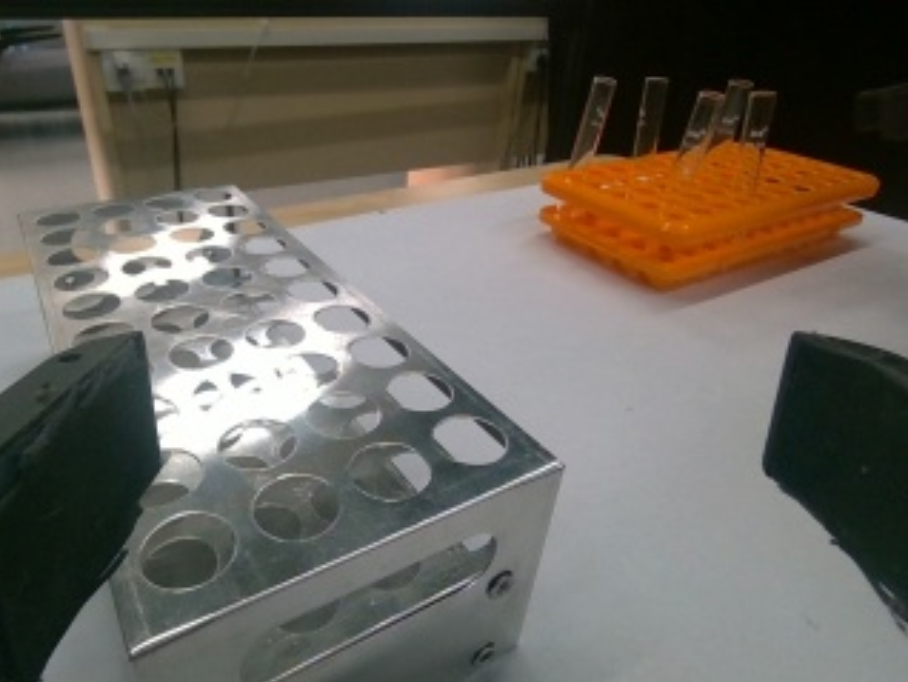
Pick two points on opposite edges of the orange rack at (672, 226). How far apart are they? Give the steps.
Actual size ≈ 24.5 cm
Edges: (558, 235), (875, 190)
Apparent size = √((875 - 558)² + (235 - 190)²) = 320 px
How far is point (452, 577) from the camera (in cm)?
15.3
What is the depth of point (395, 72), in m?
1.685
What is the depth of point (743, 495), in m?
0.246
